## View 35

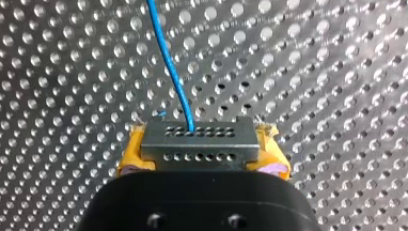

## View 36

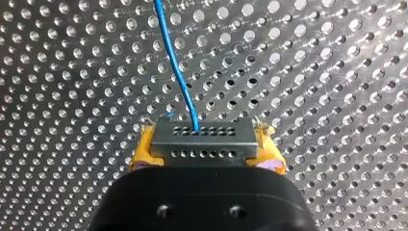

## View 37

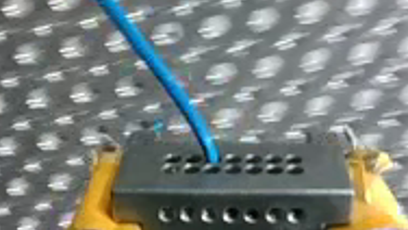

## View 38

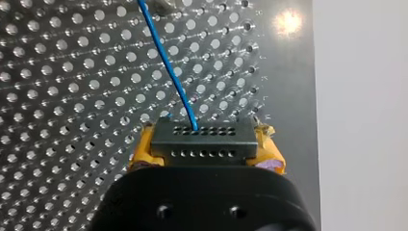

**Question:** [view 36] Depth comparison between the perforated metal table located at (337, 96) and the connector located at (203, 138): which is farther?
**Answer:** the perforated metal table

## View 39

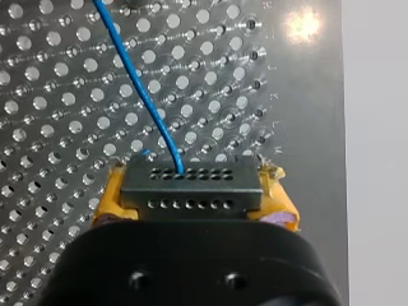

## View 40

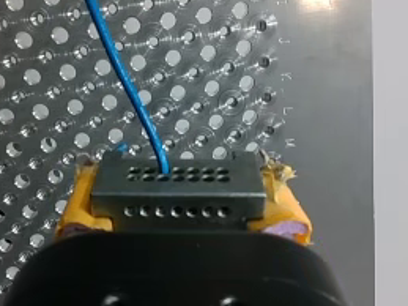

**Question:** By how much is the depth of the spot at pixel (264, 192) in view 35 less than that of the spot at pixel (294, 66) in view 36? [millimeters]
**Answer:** 161mm

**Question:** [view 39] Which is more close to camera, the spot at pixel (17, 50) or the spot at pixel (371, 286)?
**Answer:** the spot at pixel (17, 50)

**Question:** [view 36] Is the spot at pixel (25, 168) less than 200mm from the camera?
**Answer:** no

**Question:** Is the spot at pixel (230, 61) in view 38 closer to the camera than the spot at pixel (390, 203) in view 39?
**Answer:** yes

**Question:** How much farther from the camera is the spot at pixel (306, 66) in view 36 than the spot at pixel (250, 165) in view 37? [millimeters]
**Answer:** 118mm

